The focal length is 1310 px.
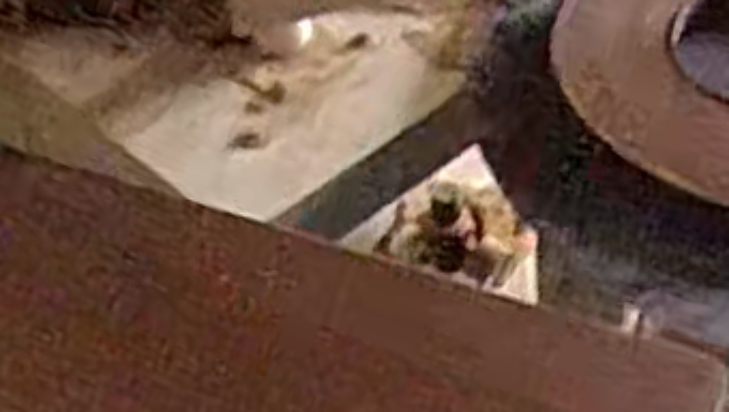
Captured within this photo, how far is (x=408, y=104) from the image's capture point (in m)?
0.983

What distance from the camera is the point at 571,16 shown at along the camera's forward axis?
99.0 cm

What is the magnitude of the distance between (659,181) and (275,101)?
0.304m

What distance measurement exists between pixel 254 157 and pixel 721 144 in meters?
0.333

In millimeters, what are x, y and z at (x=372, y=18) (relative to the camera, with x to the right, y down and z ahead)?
(6, -152, 1056)

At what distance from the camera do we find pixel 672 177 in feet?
2.821

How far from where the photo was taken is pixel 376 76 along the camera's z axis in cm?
100.5

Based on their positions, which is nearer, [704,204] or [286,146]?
[704,204]

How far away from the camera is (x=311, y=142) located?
962mm

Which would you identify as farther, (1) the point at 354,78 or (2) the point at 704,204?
(1) the point at 354,78

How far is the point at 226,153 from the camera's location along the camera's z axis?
0.962m

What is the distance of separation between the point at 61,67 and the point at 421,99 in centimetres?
31.4

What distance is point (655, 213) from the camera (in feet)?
2.774

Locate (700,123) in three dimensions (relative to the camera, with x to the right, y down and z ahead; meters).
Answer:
(0.230, -0.057, 0.885)

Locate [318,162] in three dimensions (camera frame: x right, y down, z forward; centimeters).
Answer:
(-3.3, -3.2, 94.9)

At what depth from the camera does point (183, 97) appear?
1.016m

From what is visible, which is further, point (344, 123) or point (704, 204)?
point (344, 123)

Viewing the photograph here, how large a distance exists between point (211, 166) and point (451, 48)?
0.219 m

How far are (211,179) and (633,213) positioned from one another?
0.983 ft

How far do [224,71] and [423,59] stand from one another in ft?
0.515

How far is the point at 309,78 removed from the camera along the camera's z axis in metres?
1.010
